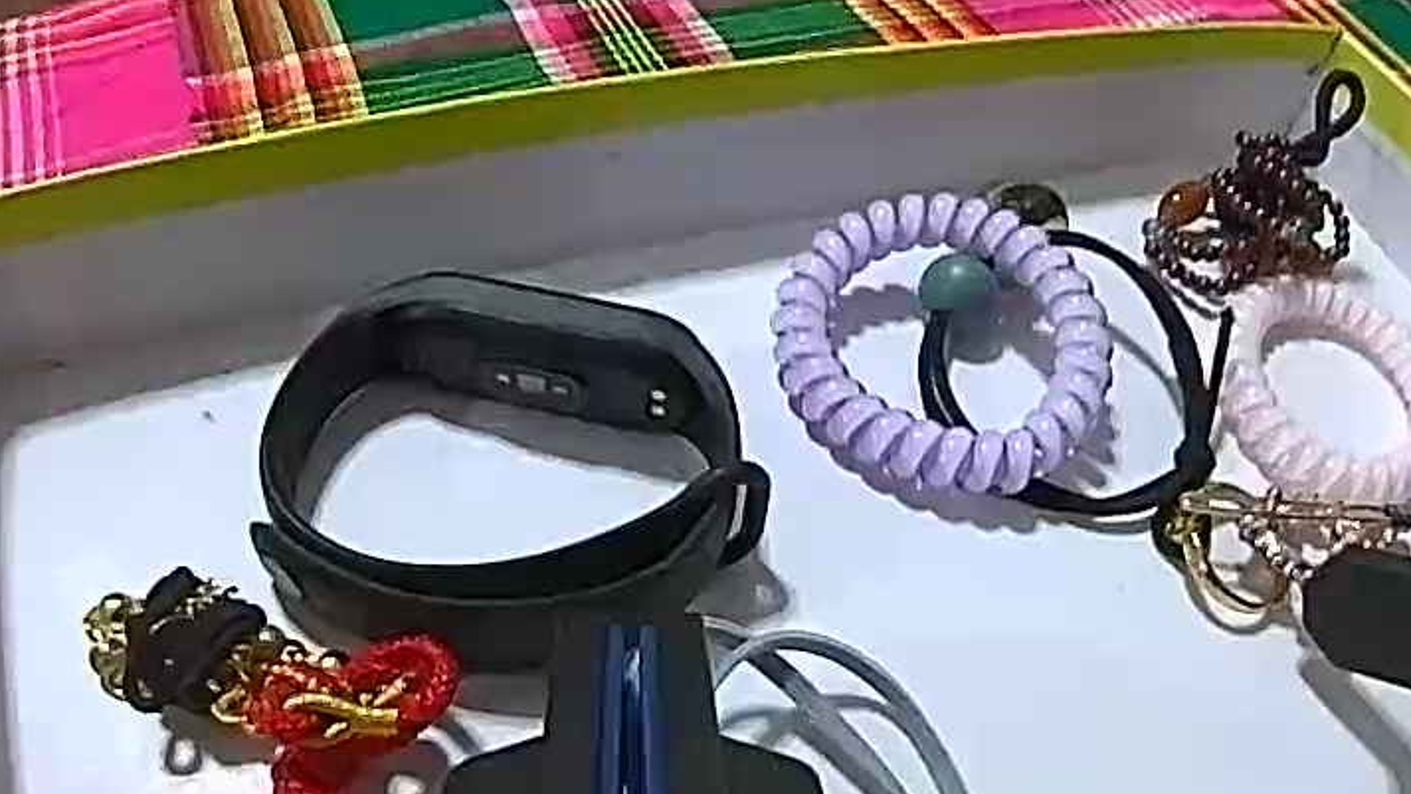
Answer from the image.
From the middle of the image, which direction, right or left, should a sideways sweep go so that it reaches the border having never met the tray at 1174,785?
left
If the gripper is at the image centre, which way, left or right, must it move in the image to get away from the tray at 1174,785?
left
